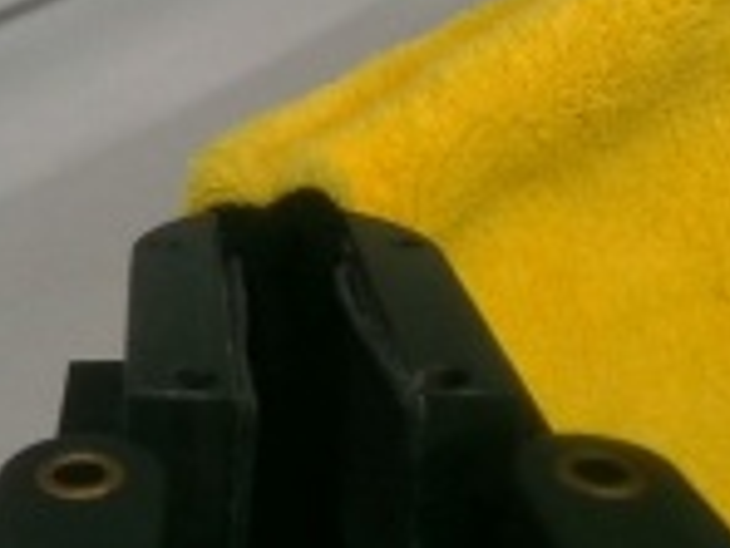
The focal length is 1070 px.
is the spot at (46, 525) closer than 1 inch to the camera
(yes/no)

No

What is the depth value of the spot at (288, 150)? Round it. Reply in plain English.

From the lens, the spot at (288, 150) is about 11 centimeters away.

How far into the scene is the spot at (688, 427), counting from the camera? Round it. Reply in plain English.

Relative to the camera, the spot at (688, 427) sits at a depth of 18 centimeters.

